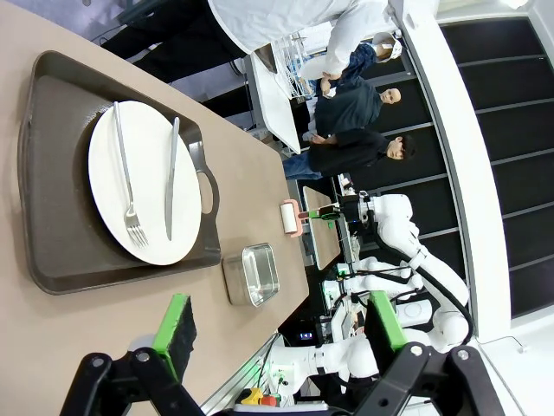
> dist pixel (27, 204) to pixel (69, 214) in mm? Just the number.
62
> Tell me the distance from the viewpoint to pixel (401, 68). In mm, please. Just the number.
3335
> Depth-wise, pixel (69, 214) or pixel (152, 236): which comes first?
pixel (69, 214)
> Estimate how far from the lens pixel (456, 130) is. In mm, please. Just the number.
3001
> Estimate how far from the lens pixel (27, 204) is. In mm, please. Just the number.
253
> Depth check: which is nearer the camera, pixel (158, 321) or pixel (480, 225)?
pixel (158, 321)
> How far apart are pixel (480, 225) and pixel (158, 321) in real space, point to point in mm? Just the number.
3481
